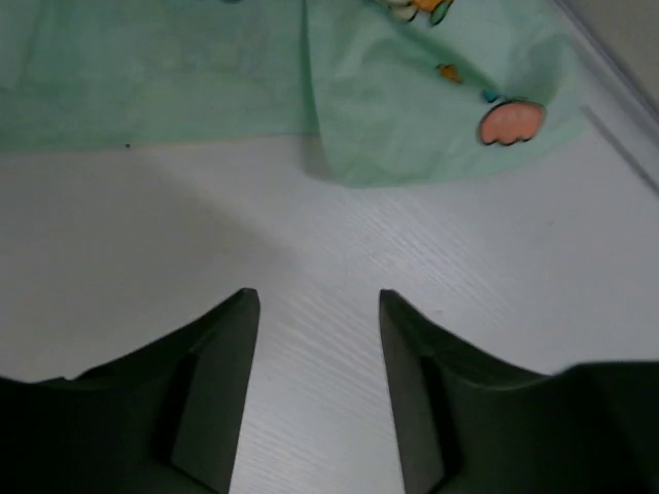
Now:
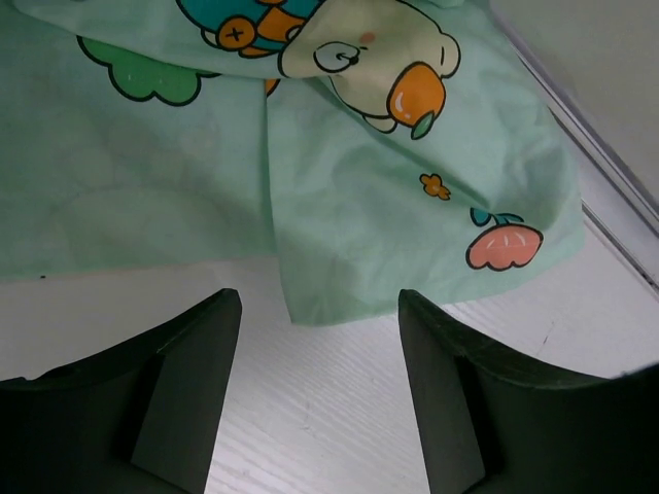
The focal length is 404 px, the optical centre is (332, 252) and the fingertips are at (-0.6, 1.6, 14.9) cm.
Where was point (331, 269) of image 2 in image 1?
[362, 144]
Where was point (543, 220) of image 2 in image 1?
[545, 96]
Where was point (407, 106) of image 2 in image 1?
out of view
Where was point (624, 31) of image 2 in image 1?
out of view
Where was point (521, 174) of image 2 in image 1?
[525, 60]
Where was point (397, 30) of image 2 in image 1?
out of view
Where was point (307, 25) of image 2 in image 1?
out of view
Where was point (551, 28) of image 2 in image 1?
out of view
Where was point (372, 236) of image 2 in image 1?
[396, 116]
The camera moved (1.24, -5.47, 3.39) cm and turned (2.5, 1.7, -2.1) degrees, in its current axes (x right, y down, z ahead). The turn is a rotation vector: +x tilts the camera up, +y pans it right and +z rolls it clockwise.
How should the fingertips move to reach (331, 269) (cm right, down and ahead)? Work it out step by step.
In image 1: (362, 144)
Lens distortion: small
With the camera's turn undone = (362, 144) rotated by (-2.5, -1.7, 2.1) degrees = (353, 164)
Shift in y = 164 - 269 = -105 px
Pixels from centre = 164 - 252 = -88 px
Depth = (focal length · move down - pixels from centre · move ahead) / shift = (404 · (-5.47) - (-88) · 3.39) / (-105) = (-2209.88 - (-298.32)) / (-105) = -1911.56 / (-105) = 18.2 cm
Right of the camera = (x - centre x) · depth / focal length = (331 - 332) · 18.2 / 404 = 0.0 cm
Down from the camera = (y - centre y) · depth / focal length = (269 - 252) · 18.2 / 404 = 0.8 cm
From the fingertips = (right, down, depth) - fingertips = (0.0, 0.8, 18.2) - (-0.6, 1.6, 14.9) = (0.6, -0.8, 3.3) cm
Between the fingers? no
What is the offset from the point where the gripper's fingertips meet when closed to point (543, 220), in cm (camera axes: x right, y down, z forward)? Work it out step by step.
In image 1: (545, 96)
Lens distortion: small
With the camera's turn undone = (545, 96) rotated by (-2.5, -1.7, 2.1) degrees = (532, 125)
Shift in y = 125 - 220 = -95 px
Pixels from centre = 125 - 252 = -127 px
Depth = (focal length · move down - pixels from centre · move ahead) / shift = (404 · (-5.47) - (-127) · 3.39) / (-95) = (-2209.88 - (-430.53)) / (-95) = -1779.35 / (-95) = 18.7 cm
Right of the camera = (x - centre x) · depth / focal length = (543 - 332) · 18.7 / 404 = 9.8 cm
Down from the camera = (y - centre y) · depth / focal length = (220 - 252) · 18.7 / 404 = -1.5 cm
From the fingertips = (right, down, depth) - fingertips = (9.8, -1.5, 18.7) - (-0.6, 1.6, 14.9) = (10.4, -3.1, 3.8) cm
Between the fingers? no
